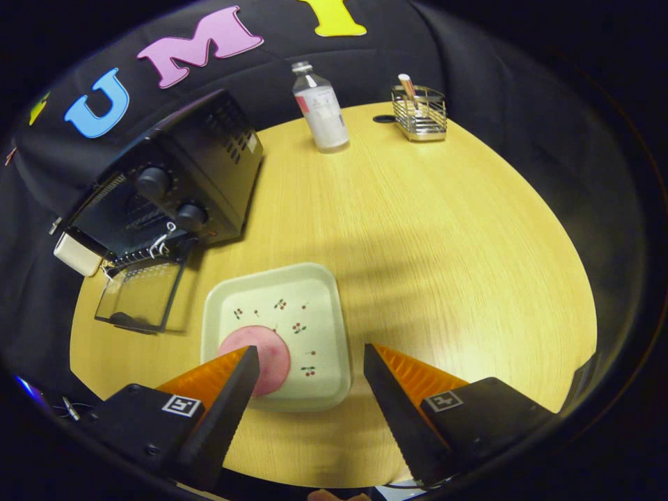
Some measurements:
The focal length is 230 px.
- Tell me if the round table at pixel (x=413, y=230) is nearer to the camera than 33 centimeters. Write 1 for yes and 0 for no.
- 1
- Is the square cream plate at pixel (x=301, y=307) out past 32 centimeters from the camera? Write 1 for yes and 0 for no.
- 0
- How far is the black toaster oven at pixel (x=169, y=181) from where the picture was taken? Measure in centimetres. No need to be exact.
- 17 centimeters
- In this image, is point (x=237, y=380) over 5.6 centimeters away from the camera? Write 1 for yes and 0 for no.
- 1
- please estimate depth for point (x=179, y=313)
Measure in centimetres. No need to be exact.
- 25 centimeters
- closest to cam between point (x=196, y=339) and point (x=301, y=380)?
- point (x=301, y=380)
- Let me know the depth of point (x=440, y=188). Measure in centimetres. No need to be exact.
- 26 centimeters
